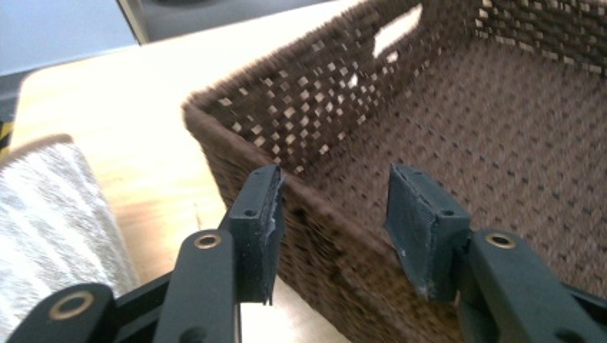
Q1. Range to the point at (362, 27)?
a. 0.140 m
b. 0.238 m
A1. b

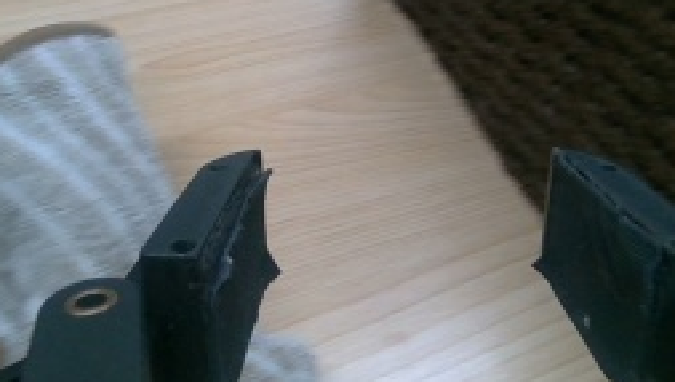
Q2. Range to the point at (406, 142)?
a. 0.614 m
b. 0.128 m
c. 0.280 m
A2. c

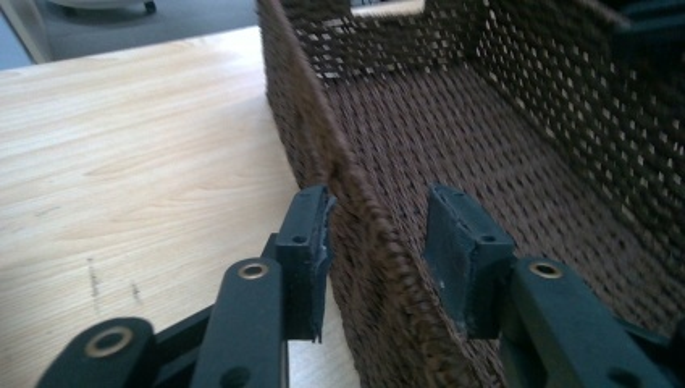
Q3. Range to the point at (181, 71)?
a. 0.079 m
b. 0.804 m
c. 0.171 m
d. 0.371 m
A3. d

